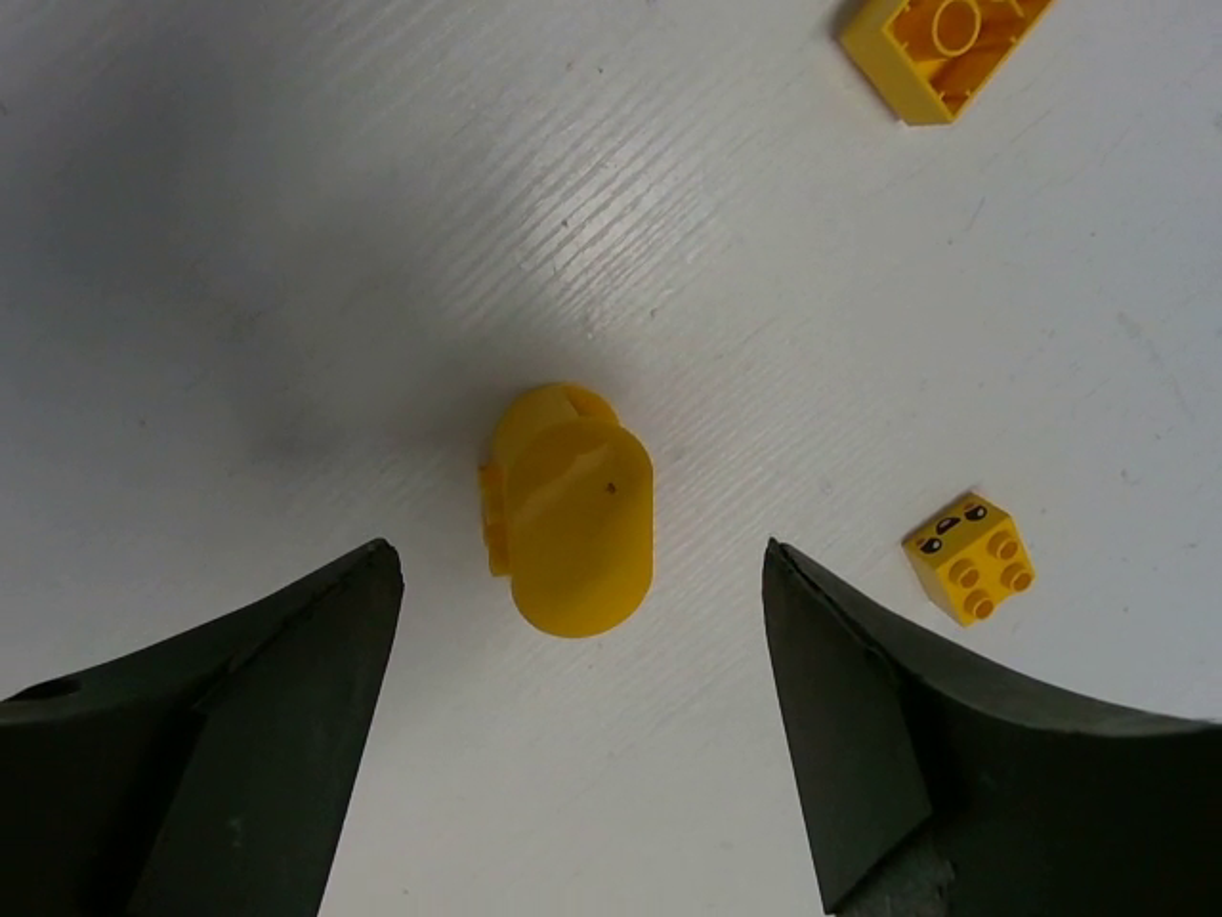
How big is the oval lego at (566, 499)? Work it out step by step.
Actual size ≈ 6.9 cm
Edges: (566, 383), (566, 637)
Apparent size = 637 − 383 = 254 px
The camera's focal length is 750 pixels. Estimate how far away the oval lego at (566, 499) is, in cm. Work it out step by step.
Distance from the camera = focal length × actual size / apparent size = 750 × 6.9 / 254 = 20.4 cm
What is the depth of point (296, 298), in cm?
18.4
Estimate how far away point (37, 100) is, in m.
0.156
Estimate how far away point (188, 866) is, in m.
0.075
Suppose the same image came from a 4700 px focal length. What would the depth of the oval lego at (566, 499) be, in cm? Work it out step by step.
Distance from the camera = focal length × actual size / apparent size = 4700 × 6.9 / 254 = 127.7 cm
